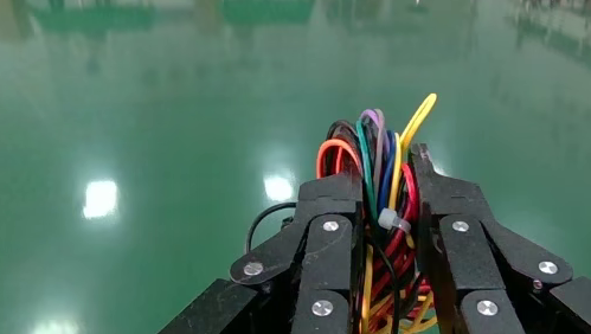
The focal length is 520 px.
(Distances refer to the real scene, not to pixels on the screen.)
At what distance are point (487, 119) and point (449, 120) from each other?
16.5cm

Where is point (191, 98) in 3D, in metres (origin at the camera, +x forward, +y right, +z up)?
(2.053, -0.397, 0.266)

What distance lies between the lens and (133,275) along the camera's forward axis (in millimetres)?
1247

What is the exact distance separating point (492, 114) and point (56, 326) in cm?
170.7

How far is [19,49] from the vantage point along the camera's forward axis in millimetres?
2410

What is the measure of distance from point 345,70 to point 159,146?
3.350ft

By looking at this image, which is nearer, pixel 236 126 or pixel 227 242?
pixel 227 242

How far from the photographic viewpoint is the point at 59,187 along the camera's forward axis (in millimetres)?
1526

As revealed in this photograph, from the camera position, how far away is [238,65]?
238.7 centimetres

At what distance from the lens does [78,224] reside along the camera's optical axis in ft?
4.576

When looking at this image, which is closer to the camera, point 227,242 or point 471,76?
point 227,242

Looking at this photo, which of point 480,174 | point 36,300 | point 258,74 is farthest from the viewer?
point 258,74

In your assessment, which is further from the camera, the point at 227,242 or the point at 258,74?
the point at 258,74

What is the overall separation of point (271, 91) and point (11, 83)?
996mm

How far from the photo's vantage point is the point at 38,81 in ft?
6.978

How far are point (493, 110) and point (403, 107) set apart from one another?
1.283ft

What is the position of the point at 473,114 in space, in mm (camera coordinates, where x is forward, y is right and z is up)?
(2065, 735, 218)

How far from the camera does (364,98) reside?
213.5cm

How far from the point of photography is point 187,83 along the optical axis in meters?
2.185

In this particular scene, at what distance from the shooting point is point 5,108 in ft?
6.294

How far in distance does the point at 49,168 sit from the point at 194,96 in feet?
2.116

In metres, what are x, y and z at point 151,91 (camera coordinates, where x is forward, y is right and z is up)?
(2.091, -0.559, 0.297)

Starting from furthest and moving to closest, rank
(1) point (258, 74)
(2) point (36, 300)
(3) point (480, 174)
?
(1) point (258, 74), (3) point (480, 174), (2) point (36, 300)
